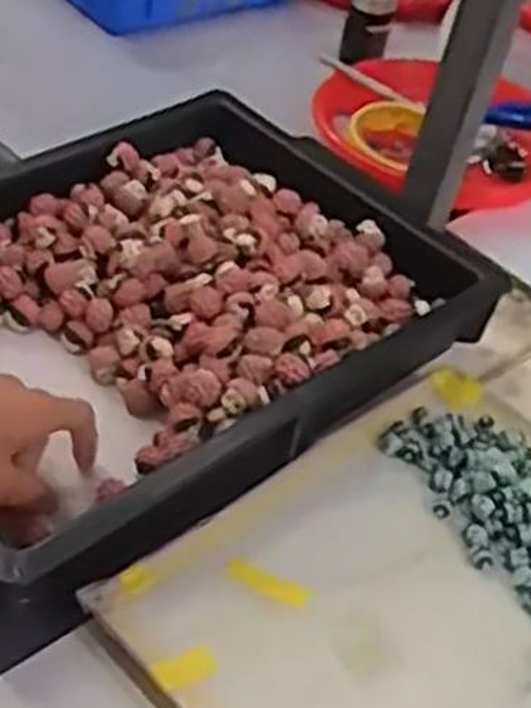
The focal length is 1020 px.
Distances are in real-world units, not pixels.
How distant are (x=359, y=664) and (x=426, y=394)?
20.3 centimetres

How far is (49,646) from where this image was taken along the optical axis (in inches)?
18.69

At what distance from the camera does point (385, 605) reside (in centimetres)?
52.8

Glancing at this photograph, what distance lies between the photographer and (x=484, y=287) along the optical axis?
0.660 meters

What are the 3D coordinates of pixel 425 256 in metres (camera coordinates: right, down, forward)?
(0.105, -0.064, 0.696)

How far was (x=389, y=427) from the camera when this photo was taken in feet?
2.052

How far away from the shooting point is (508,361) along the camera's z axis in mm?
726

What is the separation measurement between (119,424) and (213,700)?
0.652 ft

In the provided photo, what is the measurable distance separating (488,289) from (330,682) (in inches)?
11.49

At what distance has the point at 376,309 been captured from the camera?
0.654 meters

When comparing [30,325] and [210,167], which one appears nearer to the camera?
[30,325]

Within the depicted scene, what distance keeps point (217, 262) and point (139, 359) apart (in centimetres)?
9.3

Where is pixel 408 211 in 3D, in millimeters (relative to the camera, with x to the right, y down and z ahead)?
(99, -99, 738)

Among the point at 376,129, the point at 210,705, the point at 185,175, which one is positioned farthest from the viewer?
the point at 376,129

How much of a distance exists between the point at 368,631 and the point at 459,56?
0.379 meters

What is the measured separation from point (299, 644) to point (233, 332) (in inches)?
7.83

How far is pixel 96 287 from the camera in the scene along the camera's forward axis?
2.109 ft

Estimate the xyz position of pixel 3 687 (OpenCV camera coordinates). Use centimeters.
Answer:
(-12.2, 15.5, 45.5)

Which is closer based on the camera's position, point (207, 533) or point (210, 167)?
point (207, 533)

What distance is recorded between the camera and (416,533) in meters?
0.573

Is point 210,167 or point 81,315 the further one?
point 210,167

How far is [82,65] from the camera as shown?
100.6cm

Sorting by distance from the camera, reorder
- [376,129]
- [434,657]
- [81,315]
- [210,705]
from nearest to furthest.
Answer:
[210,705]
[434,657]
[81,315]
[376,129]
